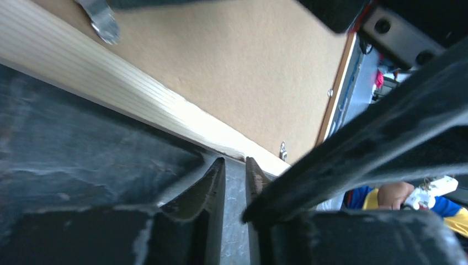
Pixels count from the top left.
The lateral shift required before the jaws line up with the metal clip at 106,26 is 4.2 centimetres to the left.
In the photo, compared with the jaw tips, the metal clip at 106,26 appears higher.
